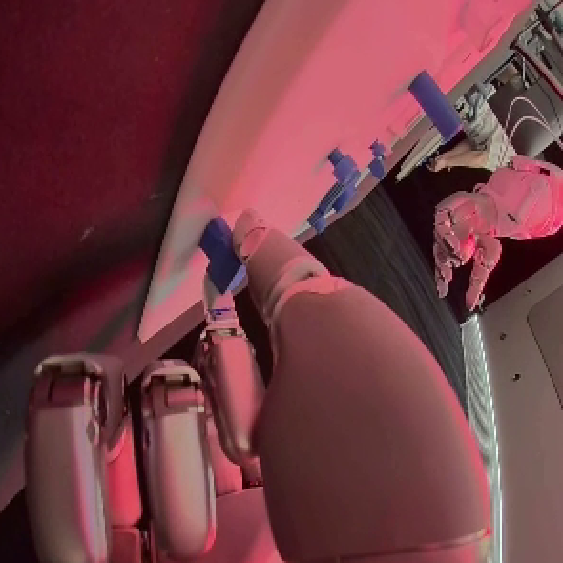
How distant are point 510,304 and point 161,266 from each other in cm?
311.1

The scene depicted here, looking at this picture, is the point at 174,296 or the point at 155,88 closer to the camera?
the point at 155,88

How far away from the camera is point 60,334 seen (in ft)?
0.295

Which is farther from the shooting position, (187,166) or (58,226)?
(187,166)

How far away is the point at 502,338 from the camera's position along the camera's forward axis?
1.850 m

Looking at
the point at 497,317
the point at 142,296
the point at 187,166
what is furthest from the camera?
the point at 497,317

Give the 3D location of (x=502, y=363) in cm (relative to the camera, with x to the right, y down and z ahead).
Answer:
(189.9, 47.6, 166.0)

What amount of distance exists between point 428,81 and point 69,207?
0.183 m

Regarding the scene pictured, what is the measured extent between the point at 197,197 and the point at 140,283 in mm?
56

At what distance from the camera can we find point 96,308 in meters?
0.105

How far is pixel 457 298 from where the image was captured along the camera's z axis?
2.352m

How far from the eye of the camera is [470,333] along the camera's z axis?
2254 mm

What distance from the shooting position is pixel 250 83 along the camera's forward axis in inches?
2.75

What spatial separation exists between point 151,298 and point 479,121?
2.012 m

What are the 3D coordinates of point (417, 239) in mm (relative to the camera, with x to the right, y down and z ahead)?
(1417, -392, 2500)

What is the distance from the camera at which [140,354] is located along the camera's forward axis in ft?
0.650

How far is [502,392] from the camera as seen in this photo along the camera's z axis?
1461 millimetres

